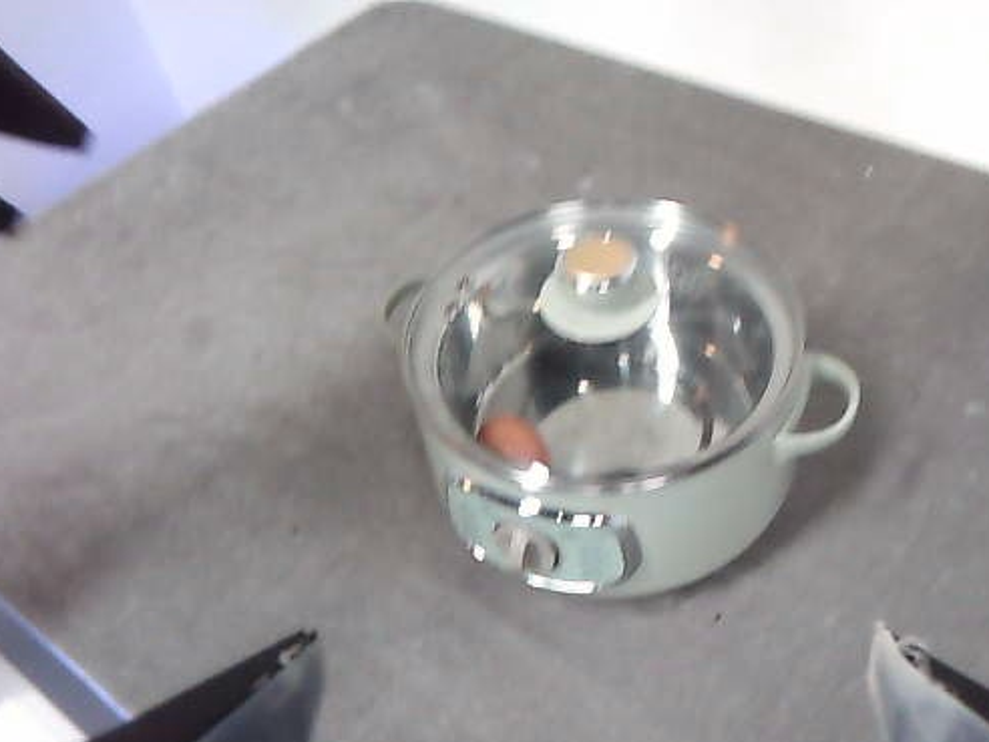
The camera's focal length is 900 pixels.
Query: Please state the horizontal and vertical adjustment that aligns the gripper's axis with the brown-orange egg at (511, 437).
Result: Left 6.3 cm; down 10.6 cm.
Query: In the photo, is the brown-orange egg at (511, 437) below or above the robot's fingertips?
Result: Above.
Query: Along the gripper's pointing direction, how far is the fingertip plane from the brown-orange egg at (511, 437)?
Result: 41.7 cm.
